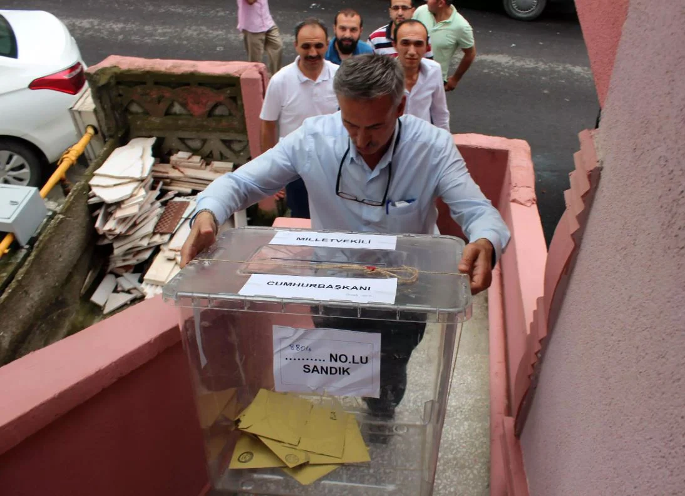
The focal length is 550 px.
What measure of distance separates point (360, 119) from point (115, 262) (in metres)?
3.43

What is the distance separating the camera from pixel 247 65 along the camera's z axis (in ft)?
14.7

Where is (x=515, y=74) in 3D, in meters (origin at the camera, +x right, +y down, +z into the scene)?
(2.37, -2.39, 7.61)

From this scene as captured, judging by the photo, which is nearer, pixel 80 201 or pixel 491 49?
pixel 80 201

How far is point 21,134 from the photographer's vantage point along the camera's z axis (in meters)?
4.92

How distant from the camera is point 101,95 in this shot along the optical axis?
176 inches

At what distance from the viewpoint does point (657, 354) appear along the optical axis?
105 cm

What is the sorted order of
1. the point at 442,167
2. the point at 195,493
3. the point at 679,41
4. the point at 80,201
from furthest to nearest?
the point at 80,201
the point at 195,493
the point at 442,167
the point at 679,41

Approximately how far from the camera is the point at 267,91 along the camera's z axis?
3.78 metres

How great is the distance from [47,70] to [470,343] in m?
4.40

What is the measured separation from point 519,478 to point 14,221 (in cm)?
353

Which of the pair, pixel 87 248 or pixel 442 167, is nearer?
pixel 442 167

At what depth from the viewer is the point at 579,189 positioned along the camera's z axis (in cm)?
162

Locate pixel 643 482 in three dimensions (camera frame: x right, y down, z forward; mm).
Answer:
(571, 445, 1051)

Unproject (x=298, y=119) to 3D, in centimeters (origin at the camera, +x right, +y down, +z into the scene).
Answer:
(-30, -90, 385)

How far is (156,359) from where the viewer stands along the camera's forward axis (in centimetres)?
207

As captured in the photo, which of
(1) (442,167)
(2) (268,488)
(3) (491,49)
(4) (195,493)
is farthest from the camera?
(3) (491,49)

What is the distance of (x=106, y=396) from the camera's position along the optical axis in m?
1.93

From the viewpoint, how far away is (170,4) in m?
9.96

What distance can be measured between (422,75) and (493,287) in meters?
1.45

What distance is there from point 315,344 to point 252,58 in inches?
236

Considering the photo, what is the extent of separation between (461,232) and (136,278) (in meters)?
2.66

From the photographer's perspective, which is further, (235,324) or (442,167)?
(442,167)
